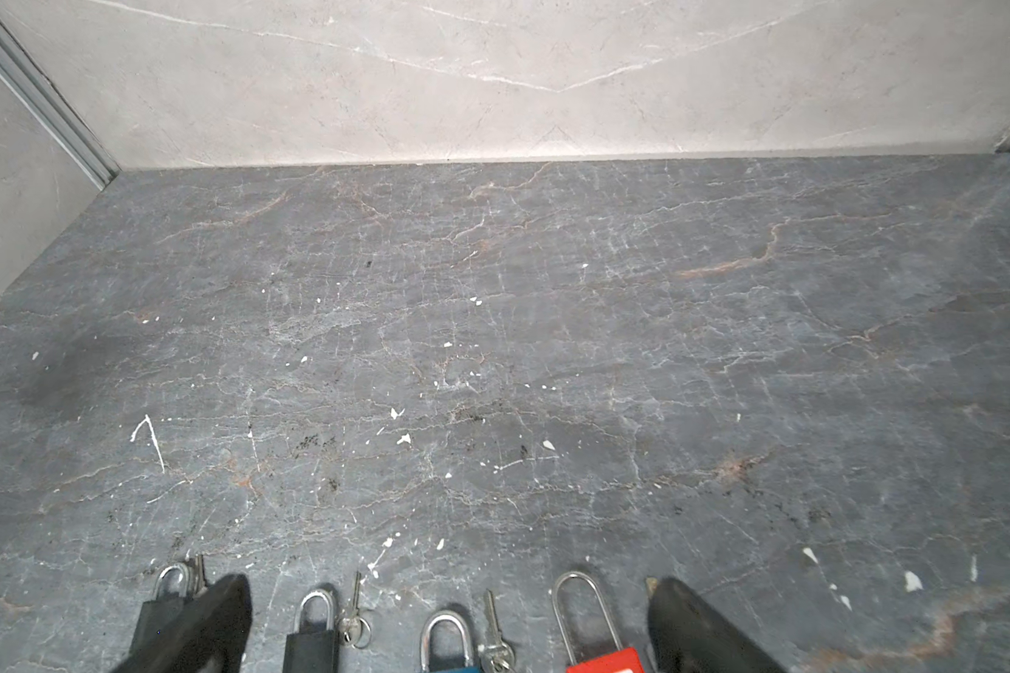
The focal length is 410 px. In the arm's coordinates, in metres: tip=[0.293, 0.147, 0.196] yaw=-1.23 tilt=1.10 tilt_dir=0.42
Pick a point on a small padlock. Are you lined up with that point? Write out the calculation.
Small padlock: at (313, 649)
Spot straight below the gripper: (497, 646)
Error right in the picture ≈ -0.111 m
Error up in the picture ≈ 0.000 m
Picture right, in the arm's axes = (cos(yaw), sin(yaw)) = (cos(-1.23), sin(-1.23)) = (0.334, -0.942)
Picture up, in the arm's axes = (-sin(yaw), cos(yaw)) = (0.942, 0.334)
Move = error right × picture right + error up × picture up = -0.111 × (0.334, -0.942) + 0.000 × (0.942, 0.334) = (-0.037, 0.105) m
Goal = tip + move = (0.293, 0.147) + (-0.037, 0.105) = (0.256, 0.252) m
Distance to move = √((-0.037)² + 0.105²) = 0.111 m
Lined up (within 0.02 m)? 0.111 ≥ 0.02, so no
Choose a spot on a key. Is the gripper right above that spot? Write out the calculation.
Key: at (495, 654)
Spot straight below the gripper: (497, 646)
Error right in the picture ≈ -0.002 m
Error up in the picture ≈ -0.003 m
Picture right, in the arm's axes = (cos(yaw), sin(yaw)) = (cos(-1.23), sin(-1.23)) = (0.334, -0.942)
Picture up, in the arm's axes = (-sin(yaw), cos(yaw)) = (0.942, 0.334)
Move = error right × picture right + error up × picture up = -0.002 × (0.334, -0.942) + (-0.003) × (0.942, 0.334) = (-0.003, 0.001) m
Goal = tip + move = (0.293, 0.147) + (-0.003, 0.001) = (0.290, 0.148) m
Distance to move = √((-0.003)² + 0.001²) = 0.003 m
Lined up (within 0.02 m)? 0.003 < 0.02, so yes
